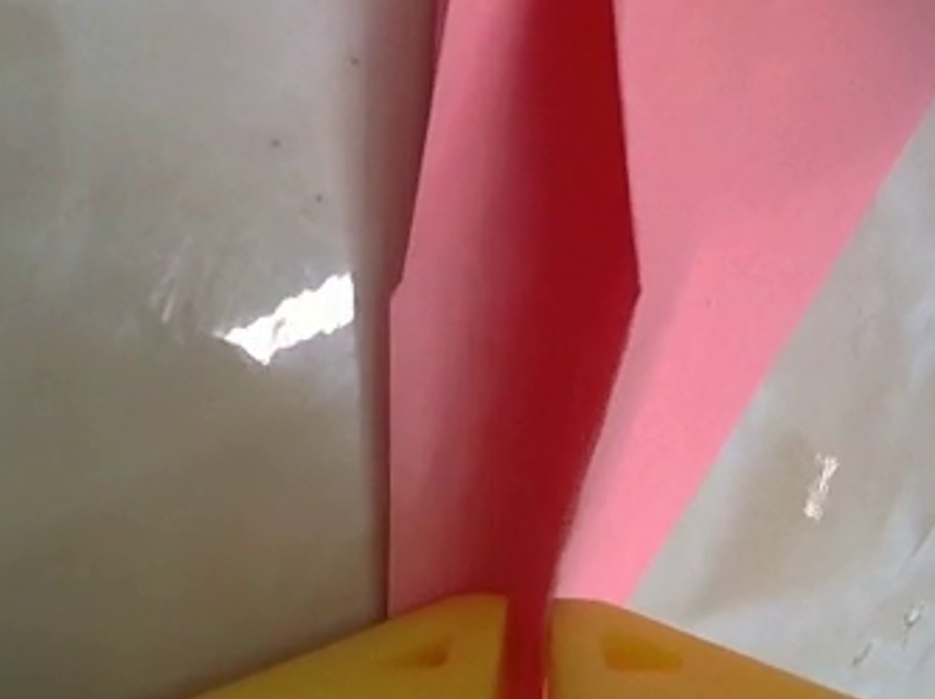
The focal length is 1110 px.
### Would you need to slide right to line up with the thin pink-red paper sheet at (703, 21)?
Yes.

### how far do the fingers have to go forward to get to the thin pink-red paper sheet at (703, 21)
1.0in.

